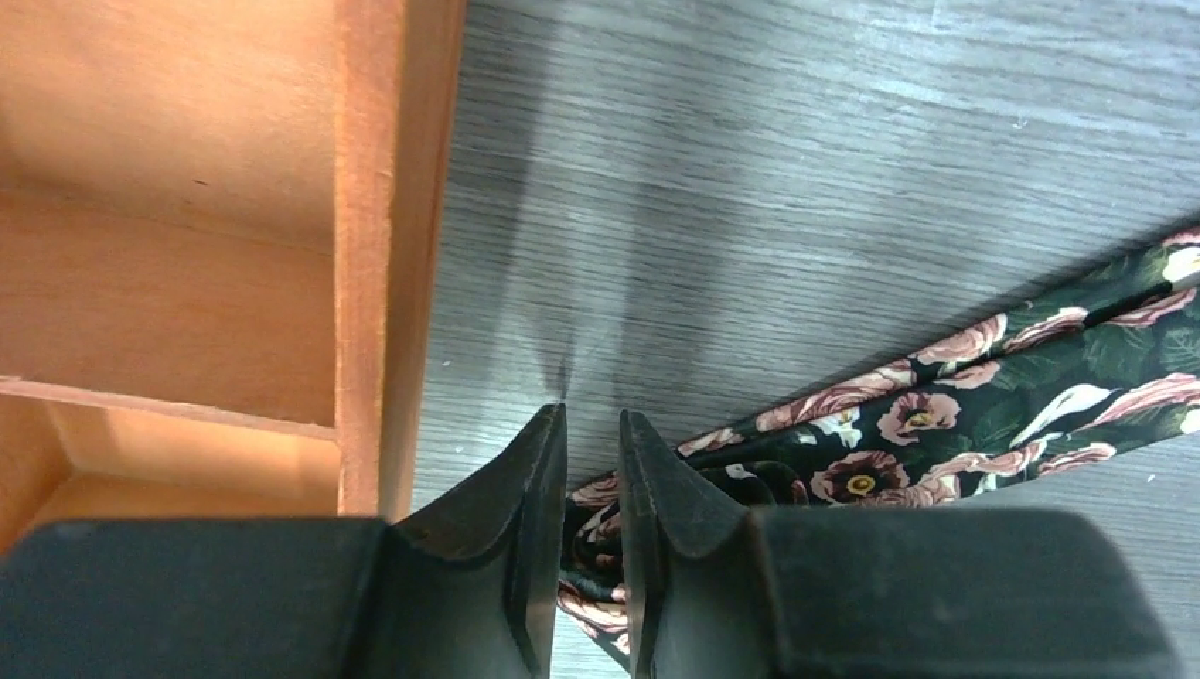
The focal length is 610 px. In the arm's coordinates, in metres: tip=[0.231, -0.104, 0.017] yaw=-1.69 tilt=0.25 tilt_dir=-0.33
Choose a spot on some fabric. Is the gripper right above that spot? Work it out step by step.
Fabric: pixel (1060, 385)
Going straight down, the gripper lands at: (588, 398)
Gap right in the picture: about 0.108 m
Gap up in the picture: about 0.013 m
Picture right, in the arm's axes = (cos(yaw), sin(yaw)) = (cos(-1.69), sin(-1.69)) = (-0.119, -0.993)
Picture up, in the arm's axes = (-sin(yaw), cos(yaw)) = (0.993, -0.119)
Move = gap right * picture right + gap up * picture up = 0.108 * (-0.119, -0.993) + 0.013 * (0.993, -0.119) = (0.000, -0.109) m
Goal = tip + move = (0.231, -0.104) + (0.000, -0.109) = (0.231, -0.213) m
Distance to move = sqrt(0.000^2 + (-0.109)^2) = 0.109 m
Lined up (within 0.02 m)? 0.109 >= 0.02, so no
